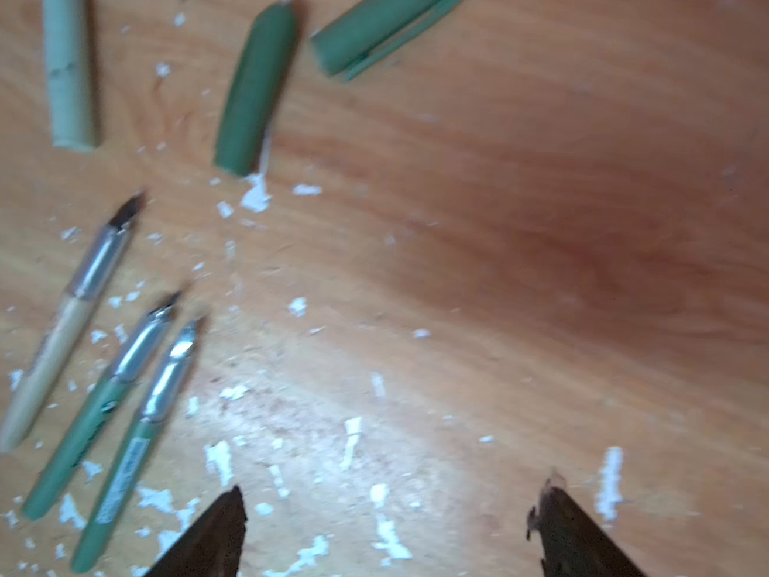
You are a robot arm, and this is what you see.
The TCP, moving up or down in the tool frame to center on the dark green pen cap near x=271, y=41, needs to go 0.097m up.
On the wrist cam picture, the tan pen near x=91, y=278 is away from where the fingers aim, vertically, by 0.018m up.
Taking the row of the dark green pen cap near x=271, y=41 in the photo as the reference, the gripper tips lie below it.
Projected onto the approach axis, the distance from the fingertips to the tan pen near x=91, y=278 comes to 0.084m.
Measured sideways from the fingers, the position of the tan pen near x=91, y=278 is 0.120m left.
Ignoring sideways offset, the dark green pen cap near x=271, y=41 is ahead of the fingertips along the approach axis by 0.100m.
